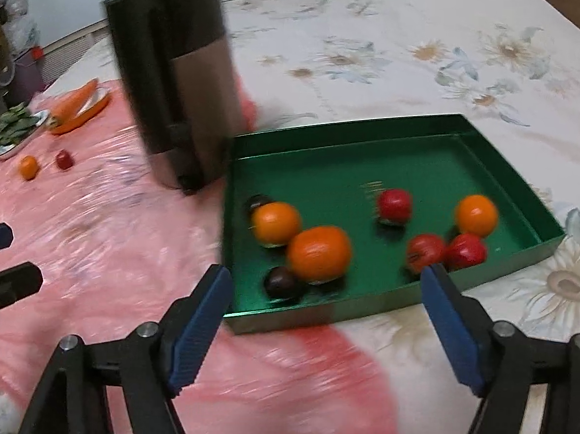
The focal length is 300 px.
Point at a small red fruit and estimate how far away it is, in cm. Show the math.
Location: (426, 250)
Edge pixels: (405, 260), (444, 241)
Apparent size = sqrt((444 - 405)^2 + (260 - 241)^2) = 43 px
Actual size: about 3.4 cm
Depth = focal length * actual size / apparent size = 300 * 3.4 / 43 = 23.7 cm
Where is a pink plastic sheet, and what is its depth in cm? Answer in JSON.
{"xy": [281, 412], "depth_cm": 13.8}
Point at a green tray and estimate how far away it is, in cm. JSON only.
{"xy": [330, 170], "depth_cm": 33.0}
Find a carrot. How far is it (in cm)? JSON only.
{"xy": [84, 93], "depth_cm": 49.8}
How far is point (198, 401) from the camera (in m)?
0.140
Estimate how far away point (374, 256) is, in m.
0.245
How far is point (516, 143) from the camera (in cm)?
35.8
